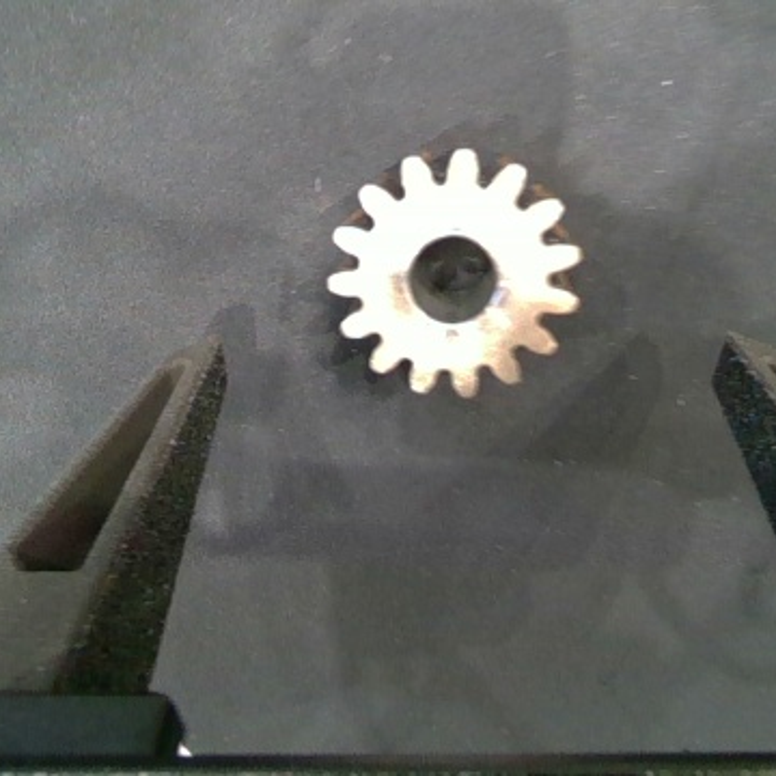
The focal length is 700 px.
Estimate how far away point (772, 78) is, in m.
0.124
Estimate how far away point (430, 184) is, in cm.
11.1
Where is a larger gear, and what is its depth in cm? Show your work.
Pixel: (451, 208)
Edge pixels: (378, 335), (545, 198)
Size in the image = √((545 - 378)² + (335 - 198)²) = 216 px
Actual size ≈ 3.6 cm
Distance from the camera = focal length · actual size / size in the image = 700 · 3.6 / 216 = 11.7 cm
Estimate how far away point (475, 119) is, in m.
0.130
